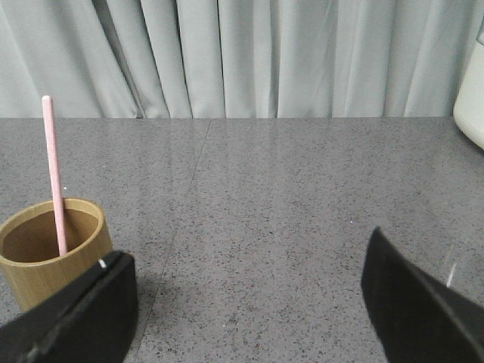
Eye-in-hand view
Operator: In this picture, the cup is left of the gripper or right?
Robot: Left
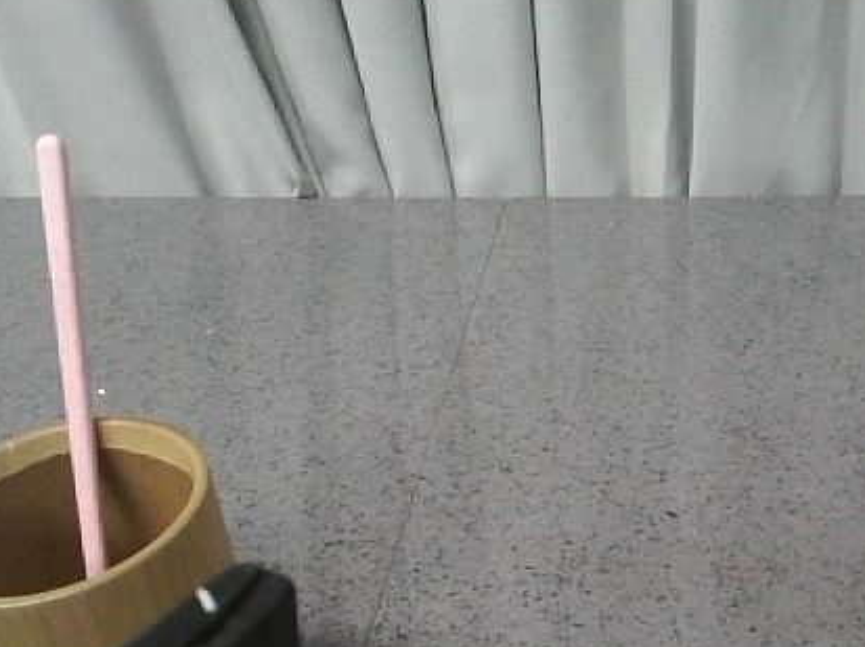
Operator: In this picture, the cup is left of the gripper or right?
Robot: Left
